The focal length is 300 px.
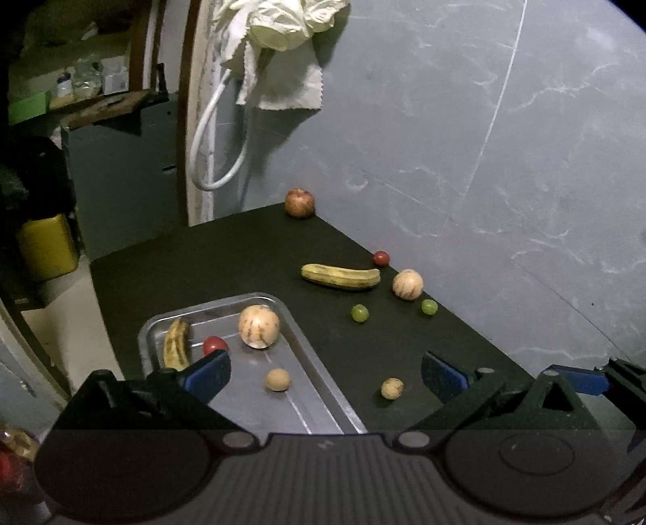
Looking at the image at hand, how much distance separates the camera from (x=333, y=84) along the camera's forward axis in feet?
1.605

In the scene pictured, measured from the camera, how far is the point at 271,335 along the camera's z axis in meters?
0.351

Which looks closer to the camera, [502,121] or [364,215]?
[502,121]

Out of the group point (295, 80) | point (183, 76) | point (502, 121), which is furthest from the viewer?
point (183, 76)

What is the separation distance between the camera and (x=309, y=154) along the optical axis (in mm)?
606

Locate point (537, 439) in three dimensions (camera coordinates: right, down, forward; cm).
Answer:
(4.7, 3.6, 4.8)

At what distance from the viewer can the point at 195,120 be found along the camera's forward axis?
25.31 inches

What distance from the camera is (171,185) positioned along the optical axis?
3.436 feet

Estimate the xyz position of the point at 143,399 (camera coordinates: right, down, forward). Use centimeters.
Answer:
(-6.0, 3.8, 7.8)

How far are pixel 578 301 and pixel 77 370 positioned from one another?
1.561m

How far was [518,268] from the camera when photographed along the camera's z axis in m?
0.388

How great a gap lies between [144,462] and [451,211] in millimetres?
482

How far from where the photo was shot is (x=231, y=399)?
1.007 ft

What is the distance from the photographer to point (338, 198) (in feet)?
1.962

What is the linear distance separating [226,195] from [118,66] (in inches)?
54.06

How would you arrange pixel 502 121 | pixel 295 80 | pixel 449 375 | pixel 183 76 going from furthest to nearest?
1. pixel 183 76
2. pixel 295 80
3. pixel 502 121
4. pixel 449 375

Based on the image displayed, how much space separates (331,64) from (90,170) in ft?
2.852

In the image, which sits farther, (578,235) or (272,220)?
(272,220)

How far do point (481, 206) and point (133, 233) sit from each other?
3.952 ft

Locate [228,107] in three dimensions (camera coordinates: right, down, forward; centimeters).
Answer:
(-25.7, -44.9, 65.4)

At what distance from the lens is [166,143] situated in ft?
3.051

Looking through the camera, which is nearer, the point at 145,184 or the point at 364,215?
the point at 364,215

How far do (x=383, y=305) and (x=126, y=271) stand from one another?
42.6 centimetres
